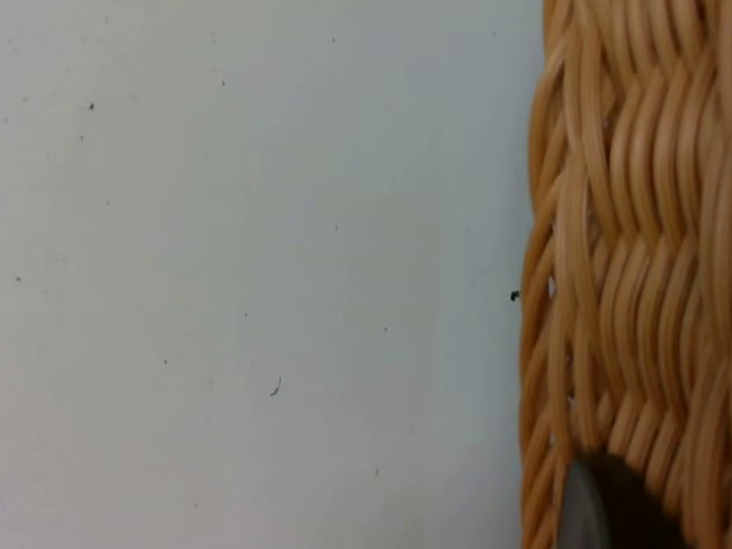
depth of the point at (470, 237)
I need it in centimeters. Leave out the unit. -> 25.1
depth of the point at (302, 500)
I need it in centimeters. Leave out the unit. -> 23.0
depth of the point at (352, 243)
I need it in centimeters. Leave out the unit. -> 23.2
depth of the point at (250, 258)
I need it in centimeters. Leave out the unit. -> 21.3
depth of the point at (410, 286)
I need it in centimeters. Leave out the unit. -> 24.5
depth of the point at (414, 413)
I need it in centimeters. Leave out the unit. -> 25.1
